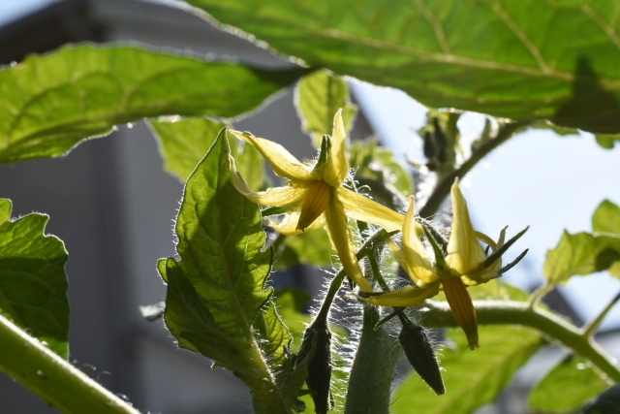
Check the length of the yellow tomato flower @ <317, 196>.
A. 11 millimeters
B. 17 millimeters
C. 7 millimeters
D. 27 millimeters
D
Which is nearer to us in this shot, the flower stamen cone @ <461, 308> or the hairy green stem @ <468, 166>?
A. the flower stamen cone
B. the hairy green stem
A
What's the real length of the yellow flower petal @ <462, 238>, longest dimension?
12 millimeters
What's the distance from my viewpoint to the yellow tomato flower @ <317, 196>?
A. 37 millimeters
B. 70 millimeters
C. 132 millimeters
C
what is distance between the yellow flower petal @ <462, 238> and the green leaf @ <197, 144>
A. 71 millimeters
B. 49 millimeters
A
